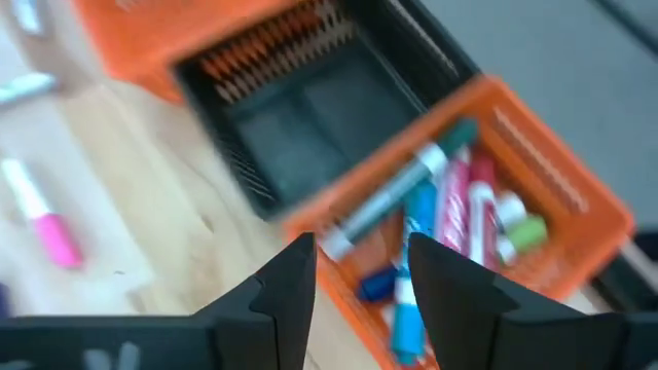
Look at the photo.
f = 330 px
- Say whether the pink marker seen at 53,232 is left of the gripper.
A. No
B. Yes
- B.
- In a straight line, how far is the orange bin seen at 540,169 from the fingertips?
A. 41 inches
B. 6 inches
C. 21 inches
D. 11 inches
- B.
- What's the along-axis gap between the gripper tips and the pink marker seen at 53,232?
A. 7 inches
B. 4 inches
- B.
